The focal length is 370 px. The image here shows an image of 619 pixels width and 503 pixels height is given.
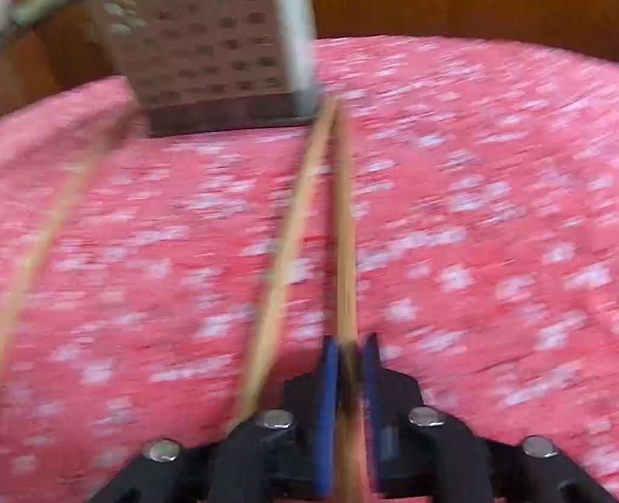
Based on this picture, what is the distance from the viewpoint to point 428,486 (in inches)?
2.51

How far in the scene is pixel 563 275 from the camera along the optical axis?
12.6cm

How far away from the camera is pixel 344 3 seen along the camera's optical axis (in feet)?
3.602

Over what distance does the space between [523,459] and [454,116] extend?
7.80 inches

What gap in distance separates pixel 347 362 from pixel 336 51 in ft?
0.867

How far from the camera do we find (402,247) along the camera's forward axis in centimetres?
15.0

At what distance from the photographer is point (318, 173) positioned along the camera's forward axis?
18.6cm

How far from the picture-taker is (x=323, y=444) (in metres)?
0.073

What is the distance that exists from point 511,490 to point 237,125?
0.767 ft

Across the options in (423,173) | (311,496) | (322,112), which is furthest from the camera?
(322,112)

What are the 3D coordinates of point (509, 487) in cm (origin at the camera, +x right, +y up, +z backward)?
(4.1, -5.1, -5.8)

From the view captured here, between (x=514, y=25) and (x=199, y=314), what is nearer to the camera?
(x=199, y=314)

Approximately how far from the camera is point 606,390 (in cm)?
9.4

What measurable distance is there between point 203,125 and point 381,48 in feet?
0.539

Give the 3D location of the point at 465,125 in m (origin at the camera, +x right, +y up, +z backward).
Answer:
(0.091, 0.075, -0.195)

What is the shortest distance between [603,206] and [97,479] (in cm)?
26.3

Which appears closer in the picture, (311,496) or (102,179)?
(311,496)

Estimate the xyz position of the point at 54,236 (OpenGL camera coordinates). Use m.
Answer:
(-0.168, 0.010, -0.200)

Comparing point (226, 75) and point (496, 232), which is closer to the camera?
point (496, 232)

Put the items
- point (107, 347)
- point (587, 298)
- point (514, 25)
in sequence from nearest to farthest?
point (587, 298)
point (107, 347)
point (514, 25)

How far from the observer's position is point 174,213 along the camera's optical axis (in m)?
0.186

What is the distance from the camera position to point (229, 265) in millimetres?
159

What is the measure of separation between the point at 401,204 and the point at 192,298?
101 mm
